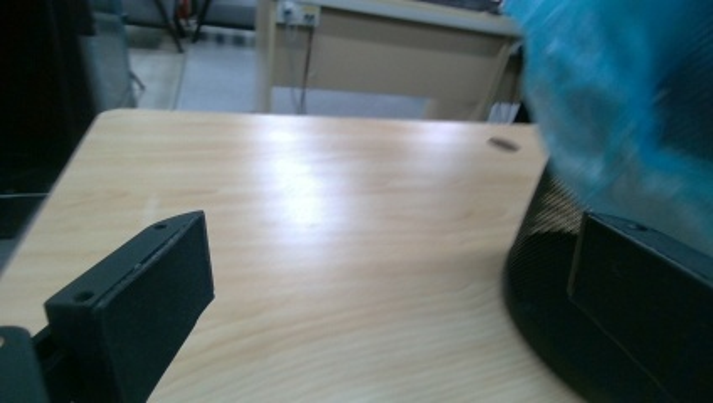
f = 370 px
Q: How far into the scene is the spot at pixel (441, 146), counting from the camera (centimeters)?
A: It's roughly 51.3 cm from the lens.
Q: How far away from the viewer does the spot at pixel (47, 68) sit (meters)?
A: Maybe 1.022 m.
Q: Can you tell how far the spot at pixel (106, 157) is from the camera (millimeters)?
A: Estimated at 352 mm.
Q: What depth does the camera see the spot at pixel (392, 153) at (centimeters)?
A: It's about 46.7 cm away.
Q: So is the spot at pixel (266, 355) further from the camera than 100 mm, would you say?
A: yes
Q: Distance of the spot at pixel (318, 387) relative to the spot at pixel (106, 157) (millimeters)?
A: Straight line: 306 mm.
